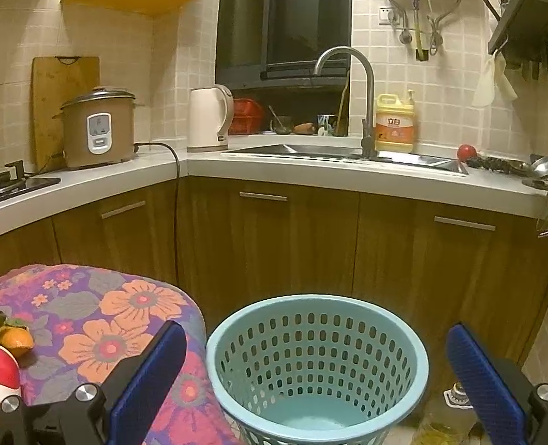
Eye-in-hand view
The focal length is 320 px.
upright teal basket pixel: 315,368
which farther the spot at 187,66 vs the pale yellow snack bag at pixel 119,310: no pale yellow snack bag in view
